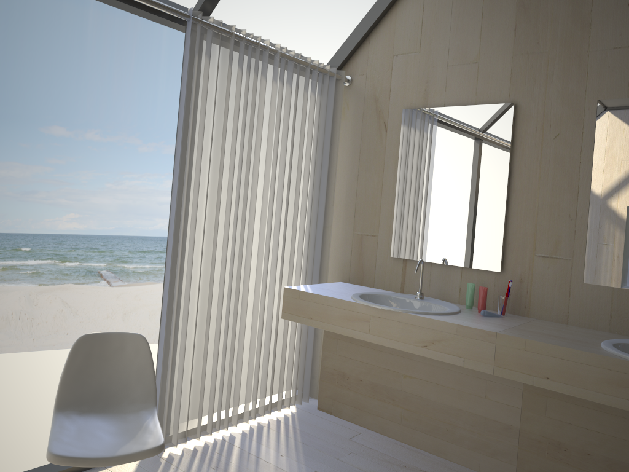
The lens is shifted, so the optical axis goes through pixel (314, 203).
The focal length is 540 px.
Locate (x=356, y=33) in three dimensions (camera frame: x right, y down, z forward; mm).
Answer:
(264, -1066, 3416)

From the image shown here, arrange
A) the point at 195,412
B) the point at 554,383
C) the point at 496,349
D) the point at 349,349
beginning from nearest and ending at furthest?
1. the point at 554,383
2. the point at 496,349
3. the point at 195,412
4. the point at 349,349

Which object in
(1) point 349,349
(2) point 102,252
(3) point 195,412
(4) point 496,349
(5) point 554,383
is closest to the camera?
(5) point 554,383

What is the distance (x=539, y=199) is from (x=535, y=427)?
107cm

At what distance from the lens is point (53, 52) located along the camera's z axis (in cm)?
1156

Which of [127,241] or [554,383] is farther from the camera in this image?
[127,241]

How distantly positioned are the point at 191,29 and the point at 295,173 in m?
1.00

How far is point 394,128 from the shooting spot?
325cm

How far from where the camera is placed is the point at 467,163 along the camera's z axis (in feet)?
9.59

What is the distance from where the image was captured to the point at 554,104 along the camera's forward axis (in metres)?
2.68

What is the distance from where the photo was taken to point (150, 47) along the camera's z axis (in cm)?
1266

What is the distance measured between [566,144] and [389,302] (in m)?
1.20

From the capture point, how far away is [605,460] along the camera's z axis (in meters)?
2.33

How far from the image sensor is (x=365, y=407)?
3.11 metres

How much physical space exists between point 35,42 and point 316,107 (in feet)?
34.0

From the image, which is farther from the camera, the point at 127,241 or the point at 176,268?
the point at 127,241

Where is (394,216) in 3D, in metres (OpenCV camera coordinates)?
(0.47, 0.08, 3.19)

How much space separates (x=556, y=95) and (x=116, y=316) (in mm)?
11789

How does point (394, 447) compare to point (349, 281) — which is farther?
point (349, 281)

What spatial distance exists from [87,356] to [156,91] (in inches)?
453

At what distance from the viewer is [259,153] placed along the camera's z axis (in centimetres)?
290

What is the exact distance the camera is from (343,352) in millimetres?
3227

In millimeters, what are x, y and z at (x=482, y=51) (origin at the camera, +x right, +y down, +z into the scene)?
(905, -816, 2931)
